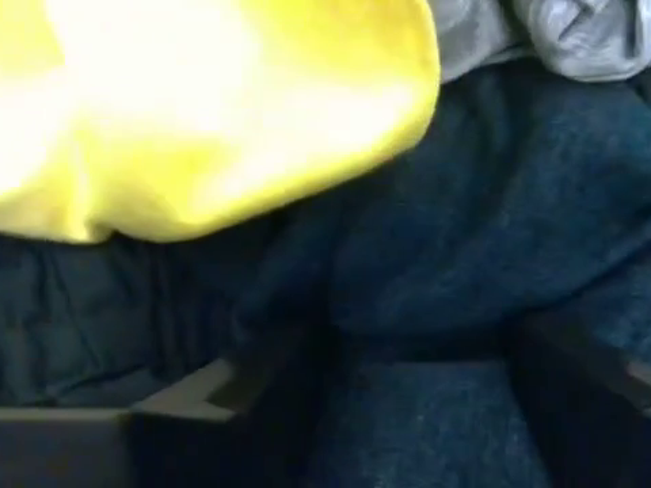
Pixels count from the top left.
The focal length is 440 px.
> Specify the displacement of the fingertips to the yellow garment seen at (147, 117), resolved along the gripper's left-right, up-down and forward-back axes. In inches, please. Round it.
2 to the left, 2 up, 1 back
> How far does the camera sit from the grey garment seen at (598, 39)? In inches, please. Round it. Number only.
3
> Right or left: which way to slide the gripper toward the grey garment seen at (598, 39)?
right
